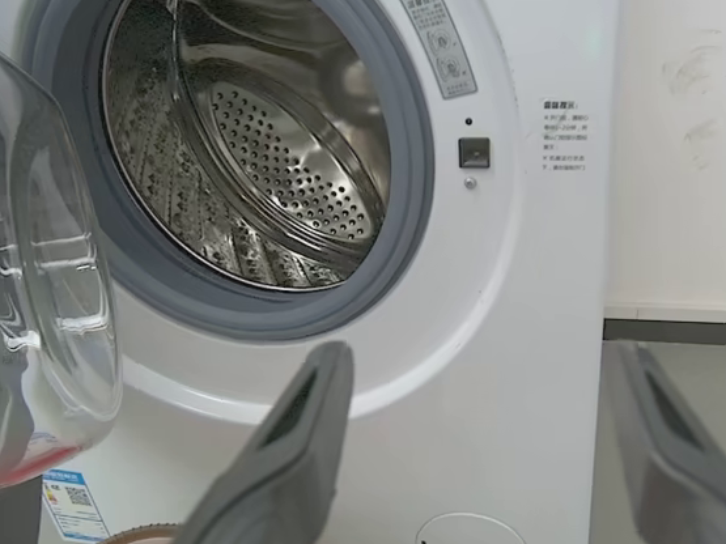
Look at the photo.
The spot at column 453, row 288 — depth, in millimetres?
approximately 516 mm
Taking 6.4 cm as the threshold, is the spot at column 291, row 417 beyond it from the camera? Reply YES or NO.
YES
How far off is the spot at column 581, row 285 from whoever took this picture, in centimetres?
approximately 46.1 cm
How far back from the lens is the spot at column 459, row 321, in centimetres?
approximately 52.4 cm
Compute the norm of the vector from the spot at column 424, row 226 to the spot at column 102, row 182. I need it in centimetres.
approximately 29.5 cm
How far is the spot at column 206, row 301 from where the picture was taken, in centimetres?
approximately 61.5 cm
